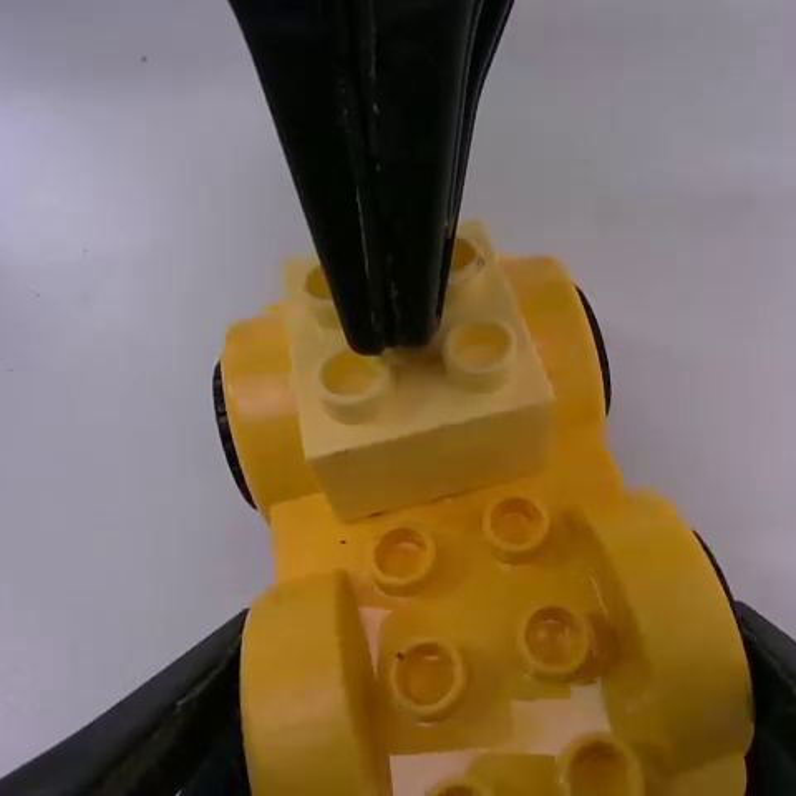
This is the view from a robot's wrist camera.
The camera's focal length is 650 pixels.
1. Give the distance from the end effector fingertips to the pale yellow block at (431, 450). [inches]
1.2 inches
